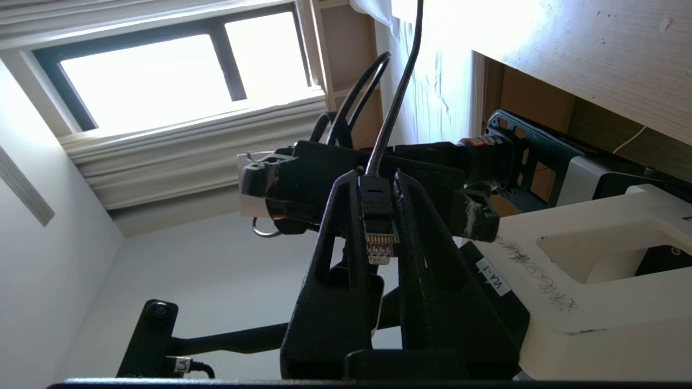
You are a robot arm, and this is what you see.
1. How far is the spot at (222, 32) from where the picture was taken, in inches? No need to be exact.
Approximately 122 in.
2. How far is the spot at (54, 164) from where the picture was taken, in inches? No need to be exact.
Approximately 116 in.
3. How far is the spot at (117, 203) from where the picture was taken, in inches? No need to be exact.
Approximately 137 in.
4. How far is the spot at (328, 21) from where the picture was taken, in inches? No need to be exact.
Approximately 119 in.
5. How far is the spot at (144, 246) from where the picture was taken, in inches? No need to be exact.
Approximately 141 in.
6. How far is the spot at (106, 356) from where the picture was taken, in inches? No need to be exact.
Approximately 102 in.
